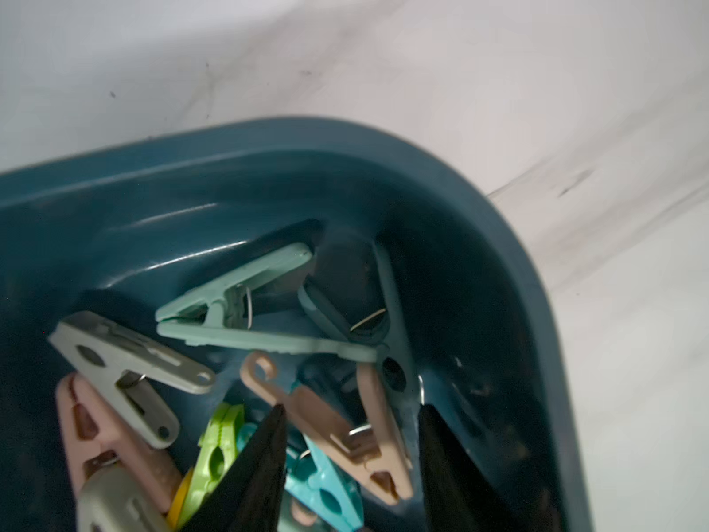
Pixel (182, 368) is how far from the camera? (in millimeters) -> 109 millimetres.
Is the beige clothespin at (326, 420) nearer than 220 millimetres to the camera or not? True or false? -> True.
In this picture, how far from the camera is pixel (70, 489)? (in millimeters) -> 110 millimetres.
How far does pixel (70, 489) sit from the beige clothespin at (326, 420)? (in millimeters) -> 98 millimetres.
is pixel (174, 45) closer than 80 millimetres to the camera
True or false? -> False.
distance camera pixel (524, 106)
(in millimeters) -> 116 millimetres.
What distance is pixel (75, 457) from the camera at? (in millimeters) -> 104 millimetres.
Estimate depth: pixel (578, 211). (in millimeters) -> 121 millimetres.
